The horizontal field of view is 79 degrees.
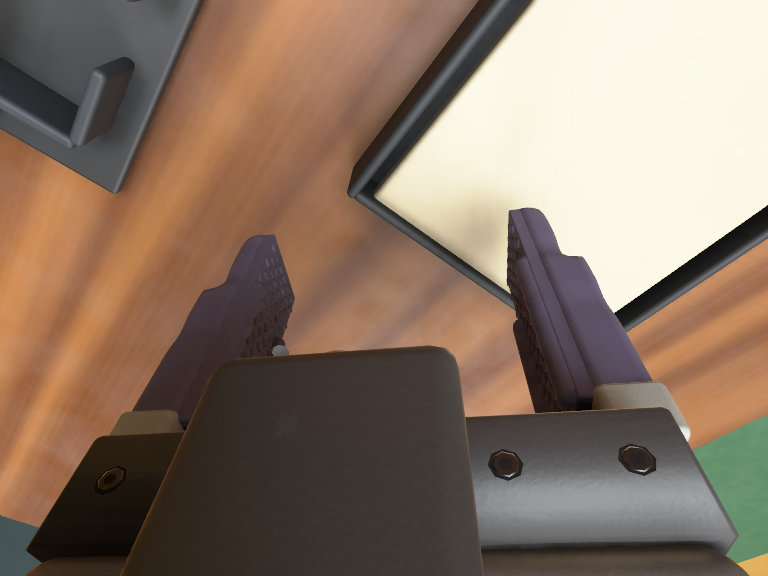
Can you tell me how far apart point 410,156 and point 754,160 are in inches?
4.64

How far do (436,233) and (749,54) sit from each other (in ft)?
0.362

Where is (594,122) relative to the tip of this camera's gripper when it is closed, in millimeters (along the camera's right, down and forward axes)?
(67, -44, -5)

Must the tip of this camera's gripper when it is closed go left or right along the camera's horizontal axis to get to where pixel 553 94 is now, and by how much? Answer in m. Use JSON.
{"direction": "right", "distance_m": 0.051}

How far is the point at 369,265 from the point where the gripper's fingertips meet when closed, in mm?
60

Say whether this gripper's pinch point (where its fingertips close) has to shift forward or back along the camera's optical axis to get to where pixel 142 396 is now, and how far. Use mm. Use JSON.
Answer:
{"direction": "back", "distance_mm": 57}

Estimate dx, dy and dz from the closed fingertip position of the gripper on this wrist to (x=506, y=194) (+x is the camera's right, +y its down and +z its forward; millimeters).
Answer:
(42, -24, 12)

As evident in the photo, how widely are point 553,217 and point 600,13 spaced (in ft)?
0.219

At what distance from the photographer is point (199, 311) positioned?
12.3 cm

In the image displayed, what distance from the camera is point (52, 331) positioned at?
25.3cm

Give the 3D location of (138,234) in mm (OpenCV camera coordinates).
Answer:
(-113, -25, 213)

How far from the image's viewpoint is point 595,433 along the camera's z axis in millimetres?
68

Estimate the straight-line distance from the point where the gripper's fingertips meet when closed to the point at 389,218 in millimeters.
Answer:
22

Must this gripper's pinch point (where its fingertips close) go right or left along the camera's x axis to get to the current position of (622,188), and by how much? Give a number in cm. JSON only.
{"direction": "right", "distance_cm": 8.3}

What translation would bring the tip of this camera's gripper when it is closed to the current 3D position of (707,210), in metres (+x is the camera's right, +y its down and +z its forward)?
(0.116, -0.018, 0.012)

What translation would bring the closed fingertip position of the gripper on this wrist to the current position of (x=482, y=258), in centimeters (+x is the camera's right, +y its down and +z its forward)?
(3.7, -0.1, 2.9)

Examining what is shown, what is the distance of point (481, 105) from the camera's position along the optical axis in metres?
0.151

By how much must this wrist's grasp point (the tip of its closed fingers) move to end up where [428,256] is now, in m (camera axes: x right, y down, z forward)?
(0.017, -0.004, 0.055)

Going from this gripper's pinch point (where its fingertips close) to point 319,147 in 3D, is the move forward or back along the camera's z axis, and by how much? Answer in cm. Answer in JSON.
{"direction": "forward", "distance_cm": 2.7}

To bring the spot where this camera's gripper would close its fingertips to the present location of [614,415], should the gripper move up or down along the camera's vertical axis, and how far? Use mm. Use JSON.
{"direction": "down", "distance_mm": 30}
